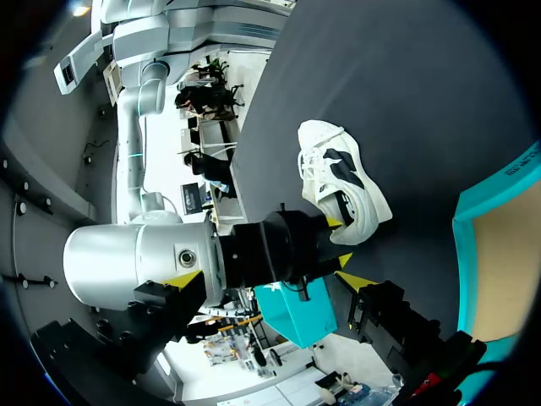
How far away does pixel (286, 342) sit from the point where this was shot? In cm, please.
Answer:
Around 221.3 centimeters.
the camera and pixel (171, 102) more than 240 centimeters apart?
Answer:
Yes
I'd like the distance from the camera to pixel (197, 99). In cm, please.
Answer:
Around 257.6 centimeters.
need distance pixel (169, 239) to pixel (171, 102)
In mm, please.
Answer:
Roughly 5291 millimeters.
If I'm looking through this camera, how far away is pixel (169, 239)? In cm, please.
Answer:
Depth: 14.5 centimeters.
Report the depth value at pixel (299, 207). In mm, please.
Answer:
553 millimeters, roughly.
